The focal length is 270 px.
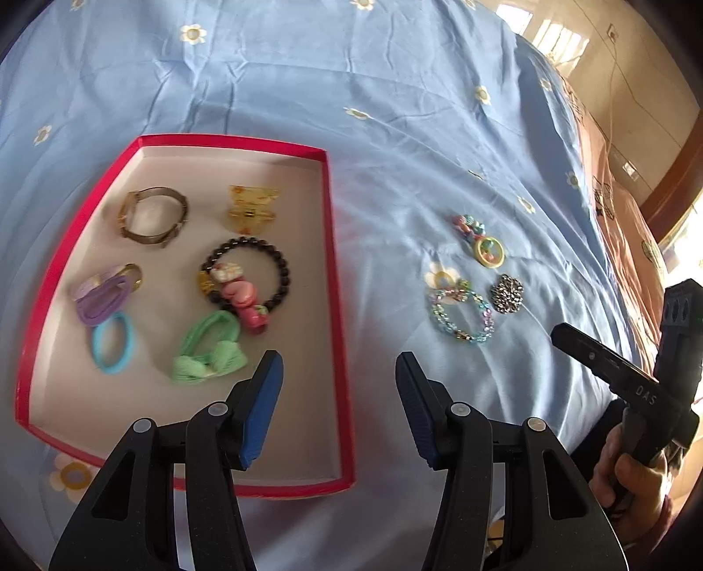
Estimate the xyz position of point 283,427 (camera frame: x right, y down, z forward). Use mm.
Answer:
(-32, 79, 139)

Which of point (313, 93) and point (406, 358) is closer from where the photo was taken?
point (406, 358)

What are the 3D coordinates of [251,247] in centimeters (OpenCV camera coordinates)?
(-6.6, -3.2, 19.9)

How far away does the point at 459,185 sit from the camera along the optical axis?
32.6 centimetres

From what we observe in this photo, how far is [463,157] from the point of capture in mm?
401

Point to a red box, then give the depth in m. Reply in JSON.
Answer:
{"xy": [330, 264], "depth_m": 0.184}

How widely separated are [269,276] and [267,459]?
0.12 metres

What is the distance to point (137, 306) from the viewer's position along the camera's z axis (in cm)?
14.7

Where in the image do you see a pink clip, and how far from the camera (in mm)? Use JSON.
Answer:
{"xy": [245, 303], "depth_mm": 157}

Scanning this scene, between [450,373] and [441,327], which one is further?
[441,327]

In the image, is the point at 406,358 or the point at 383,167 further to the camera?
the point at 383,167

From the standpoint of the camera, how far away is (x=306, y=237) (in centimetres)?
21.7

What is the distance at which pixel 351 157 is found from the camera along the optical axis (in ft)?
0.95

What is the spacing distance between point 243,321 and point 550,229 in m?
0.50

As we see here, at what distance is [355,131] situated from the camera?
0.33m

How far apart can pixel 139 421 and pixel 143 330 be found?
100 mm

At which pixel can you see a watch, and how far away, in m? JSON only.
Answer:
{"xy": [182, 211], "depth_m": 0.192}

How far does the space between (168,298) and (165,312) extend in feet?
0.04

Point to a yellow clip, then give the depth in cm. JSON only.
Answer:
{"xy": [252, 206], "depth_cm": 19.5}

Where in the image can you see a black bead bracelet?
(281,263)

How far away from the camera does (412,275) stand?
224mm

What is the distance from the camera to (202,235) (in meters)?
0.19
